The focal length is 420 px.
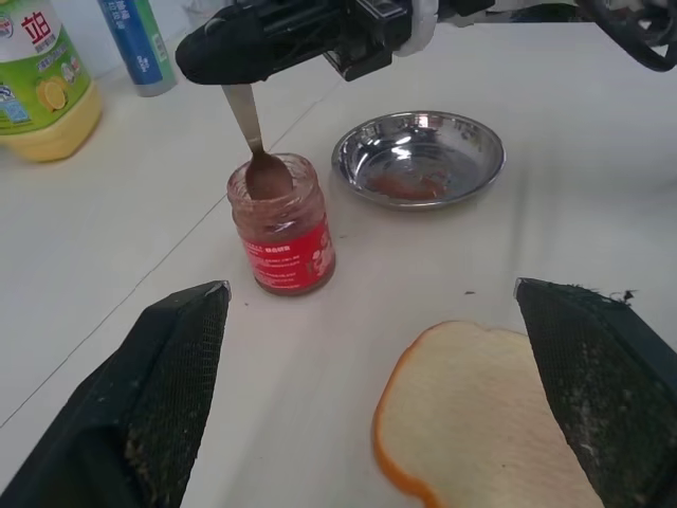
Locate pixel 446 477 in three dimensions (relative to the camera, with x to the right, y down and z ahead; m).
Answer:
(0.046, 0.096, 0.177)

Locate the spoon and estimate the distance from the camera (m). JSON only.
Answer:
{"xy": [252, 137], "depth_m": 0.224}

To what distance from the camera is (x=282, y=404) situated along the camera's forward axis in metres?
0.222

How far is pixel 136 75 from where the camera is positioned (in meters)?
0.540

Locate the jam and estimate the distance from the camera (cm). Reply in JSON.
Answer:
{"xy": [281, 228], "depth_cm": 23.2}

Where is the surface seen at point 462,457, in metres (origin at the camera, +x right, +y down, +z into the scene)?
(0.055, 0.090, 0.182)

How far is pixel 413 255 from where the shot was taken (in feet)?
0.946

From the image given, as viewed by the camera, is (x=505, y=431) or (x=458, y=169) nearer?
(x=505, y=431)

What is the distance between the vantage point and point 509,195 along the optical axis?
1.051 ft

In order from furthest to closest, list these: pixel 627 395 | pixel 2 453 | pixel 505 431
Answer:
pixel 2 453 > pixel 505 431 > pixel 627 395

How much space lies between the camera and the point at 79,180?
421 millimetres

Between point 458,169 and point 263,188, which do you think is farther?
point 458,169

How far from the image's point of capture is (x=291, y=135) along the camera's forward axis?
429mm

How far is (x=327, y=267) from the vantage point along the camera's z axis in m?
0.270

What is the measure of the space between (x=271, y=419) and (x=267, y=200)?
0.383ft

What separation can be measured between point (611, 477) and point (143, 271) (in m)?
0.312

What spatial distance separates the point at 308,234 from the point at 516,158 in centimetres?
21.4

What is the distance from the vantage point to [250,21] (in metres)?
0.176

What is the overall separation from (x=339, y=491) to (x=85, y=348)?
0.188 metres
